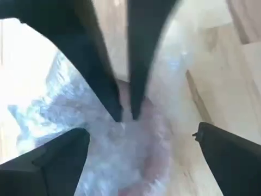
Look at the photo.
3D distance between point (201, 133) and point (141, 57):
56mm
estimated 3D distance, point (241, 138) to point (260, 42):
180mm
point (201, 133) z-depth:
104mm
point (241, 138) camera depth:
83mm
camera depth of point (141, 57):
95mm
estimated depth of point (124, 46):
228mm
